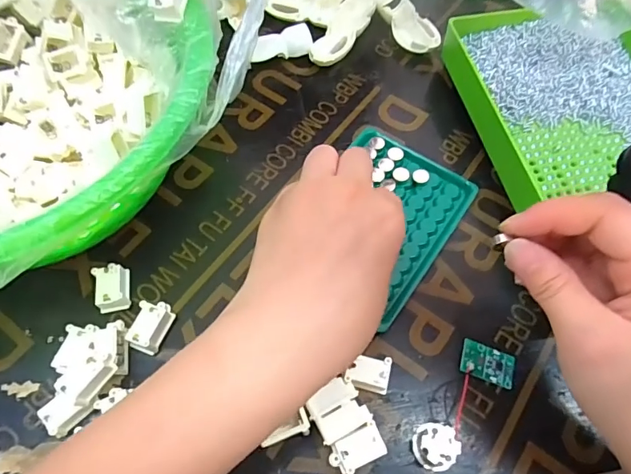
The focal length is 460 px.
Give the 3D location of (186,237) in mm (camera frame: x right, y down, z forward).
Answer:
(-86, 0, 306)

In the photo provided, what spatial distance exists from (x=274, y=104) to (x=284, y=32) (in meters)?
0.07

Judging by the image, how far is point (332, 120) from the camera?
355 mm

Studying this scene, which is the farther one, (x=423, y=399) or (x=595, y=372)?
(x=423, y=399)

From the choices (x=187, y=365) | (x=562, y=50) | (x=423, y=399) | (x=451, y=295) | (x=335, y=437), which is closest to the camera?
(x=187, y=365)

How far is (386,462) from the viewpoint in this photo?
24.6 cm

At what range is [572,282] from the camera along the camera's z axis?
0.645ft

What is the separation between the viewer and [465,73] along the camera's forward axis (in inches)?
13.32

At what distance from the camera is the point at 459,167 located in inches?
13.23

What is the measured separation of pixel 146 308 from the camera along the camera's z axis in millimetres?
267

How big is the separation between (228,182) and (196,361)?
17.1 centimetres

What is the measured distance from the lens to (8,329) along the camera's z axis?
27.4 cm

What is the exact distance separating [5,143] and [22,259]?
0.388ft

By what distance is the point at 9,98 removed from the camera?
29.5 centimetres

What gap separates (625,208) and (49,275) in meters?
0.31

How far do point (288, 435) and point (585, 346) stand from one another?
147 mm

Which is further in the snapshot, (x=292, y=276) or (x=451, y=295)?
(x=451, y=295)

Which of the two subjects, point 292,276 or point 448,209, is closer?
point 292,276

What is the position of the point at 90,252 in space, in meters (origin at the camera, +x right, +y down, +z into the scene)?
(-0.146, 0.010, 0.297)

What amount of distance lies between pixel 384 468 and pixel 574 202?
0.17 m

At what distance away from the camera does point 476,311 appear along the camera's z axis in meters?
0.29

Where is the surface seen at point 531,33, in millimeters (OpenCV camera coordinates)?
(172, -162, 364)

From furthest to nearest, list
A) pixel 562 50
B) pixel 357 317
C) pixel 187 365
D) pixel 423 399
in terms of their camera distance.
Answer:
pixel 562 50 → pixel 423 399 → pixel 357 317 → pixel 187 365
